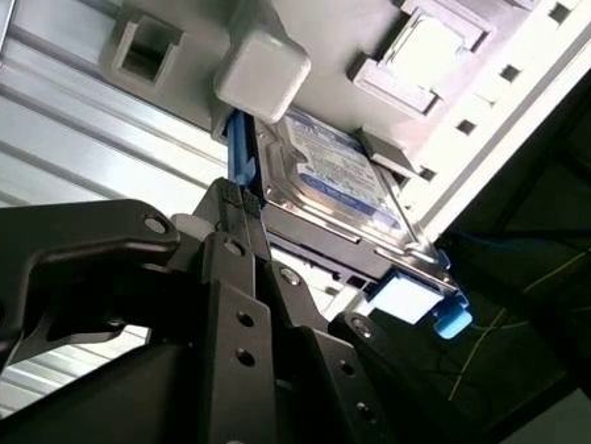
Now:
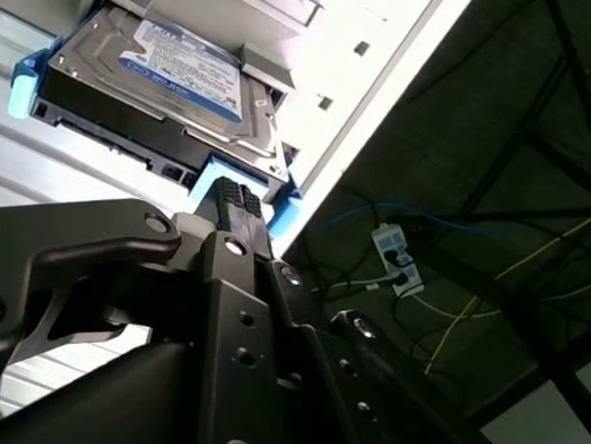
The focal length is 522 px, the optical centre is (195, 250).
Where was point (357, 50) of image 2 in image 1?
[461, 128]
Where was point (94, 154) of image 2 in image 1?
hidden
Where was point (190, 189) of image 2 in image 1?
[368, 295]
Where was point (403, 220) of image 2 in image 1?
hidden
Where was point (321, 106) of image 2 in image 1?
[423, 176]
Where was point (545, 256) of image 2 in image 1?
[573, 269]
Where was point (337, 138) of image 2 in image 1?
[436, 205]
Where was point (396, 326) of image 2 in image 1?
[424, 338]
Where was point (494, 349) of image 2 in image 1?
[520, 360]
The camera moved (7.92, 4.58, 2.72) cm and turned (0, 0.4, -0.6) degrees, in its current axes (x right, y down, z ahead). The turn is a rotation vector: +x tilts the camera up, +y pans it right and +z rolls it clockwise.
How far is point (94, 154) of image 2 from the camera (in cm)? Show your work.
Match in image 1: hidden, so can't triangulate
Estimated depth ≈ 37.2 cm
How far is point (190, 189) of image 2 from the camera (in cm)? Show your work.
Match in image 1: (368, 295)
Lens distortion: small
Without the rotation = (368, 295) rotated by (0, -0.4, 0.6) degrees = (363, 297)
Disparity in x = 363 − 190 = 173 px
Pixels from centre = 363 − 195 = 168 px
Depth = (focal length × move right − pixels from centre × move ahead) / disparity = (522 × 7.92 − 168 × 2.72) / 173 = (4134.24 − 456.96) / 173 = 3677.28 / 173 = 21.3 cm
